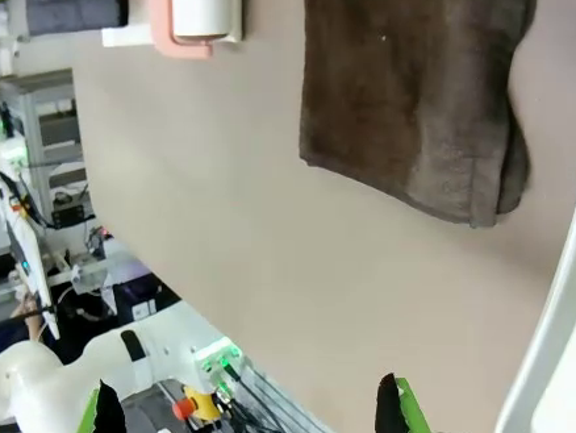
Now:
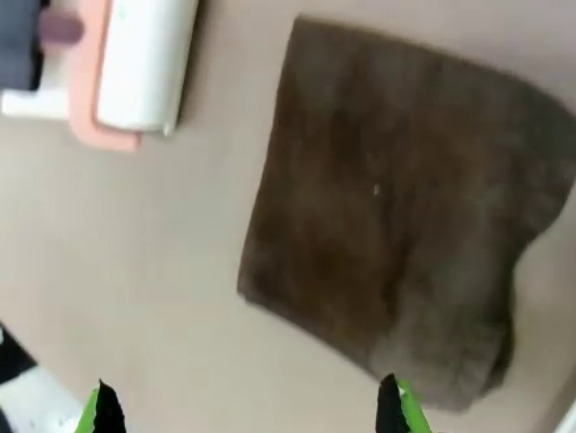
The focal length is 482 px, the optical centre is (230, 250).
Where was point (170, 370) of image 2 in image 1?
[266, 255]
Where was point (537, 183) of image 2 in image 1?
out of view
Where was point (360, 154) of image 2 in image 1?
[366, 13]
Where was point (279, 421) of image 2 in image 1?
[353, 281]
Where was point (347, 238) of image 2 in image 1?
[371, 85]
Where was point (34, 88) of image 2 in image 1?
[124, 24]
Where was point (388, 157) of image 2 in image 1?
[385, 9]
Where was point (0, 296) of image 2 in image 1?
[133, 233]
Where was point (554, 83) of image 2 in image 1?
out of view
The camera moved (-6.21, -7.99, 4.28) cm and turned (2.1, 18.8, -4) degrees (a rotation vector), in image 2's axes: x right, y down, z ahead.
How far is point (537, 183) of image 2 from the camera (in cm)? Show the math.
Match in image 1: out of view, so can't triangulate
Depth by eye ≈ 17.4 cm
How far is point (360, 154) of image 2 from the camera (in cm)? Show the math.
Match in image 1: (366, 13)
Lens distortion: too large to triangulate
Depth by eye ≈ 22.9 cm
